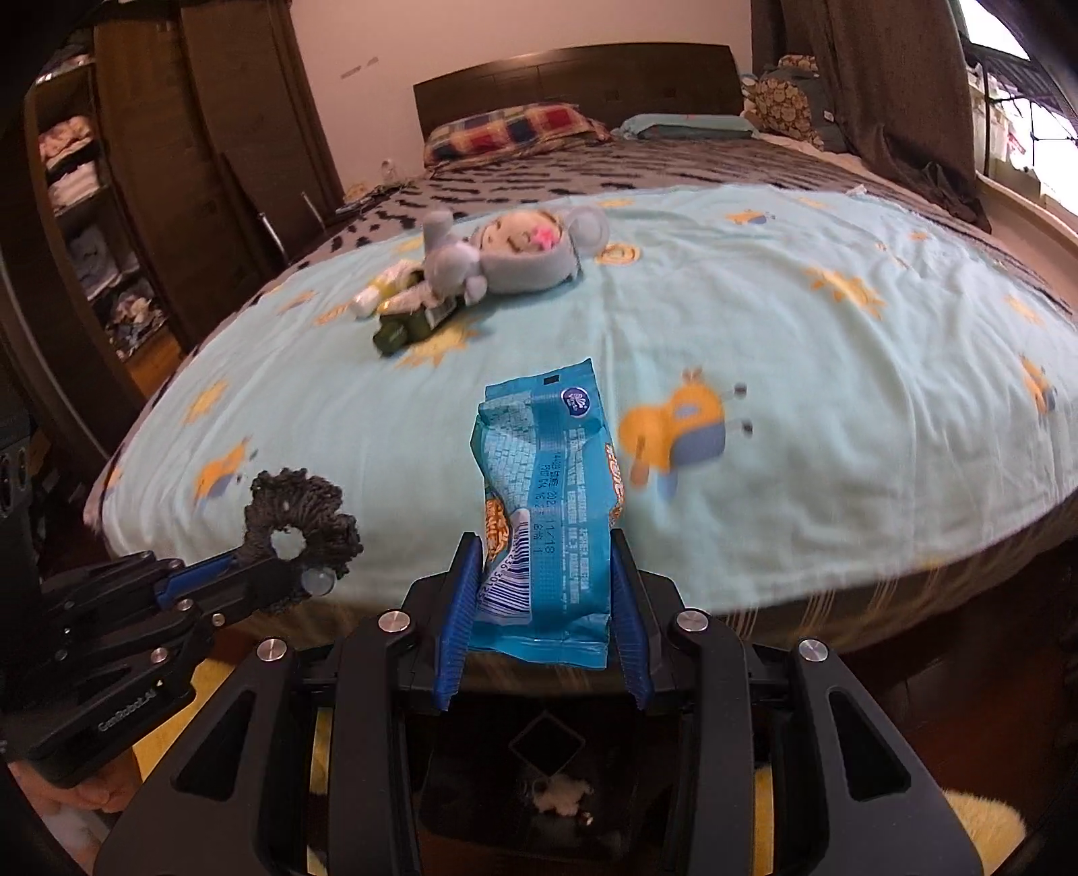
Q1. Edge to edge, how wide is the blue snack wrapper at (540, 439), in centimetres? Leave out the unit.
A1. 3.9

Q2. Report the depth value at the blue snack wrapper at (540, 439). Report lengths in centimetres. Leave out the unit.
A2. 13.1

